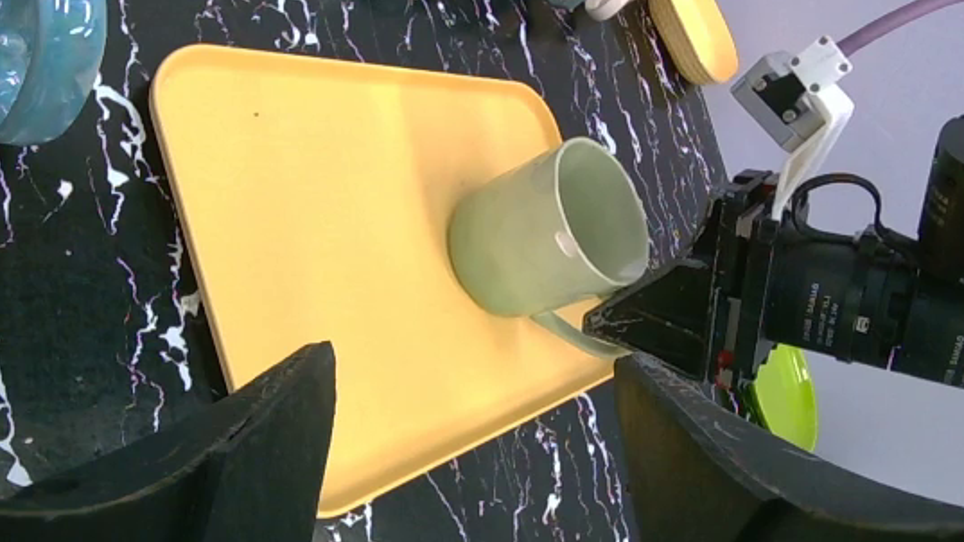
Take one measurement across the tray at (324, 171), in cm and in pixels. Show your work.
Physical size ~ 22.3 cm
Edge pixels: (339, 62), (447, 458)
Size in the image = sqrt((447 - 339)**2 + (458 - 62)**2) = 410 px
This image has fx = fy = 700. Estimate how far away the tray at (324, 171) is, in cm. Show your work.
Distance = focal length * physical size / size in the image = 700 * 22.3 / 410 = 38.1 cm
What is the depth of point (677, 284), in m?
0.356
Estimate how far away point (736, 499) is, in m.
0.082
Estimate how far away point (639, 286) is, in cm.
37.2
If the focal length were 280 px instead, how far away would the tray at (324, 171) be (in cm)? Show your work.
Distance = focal length * physical size / size in the image = 280 * 22.3 / 410 = 15.2 cm
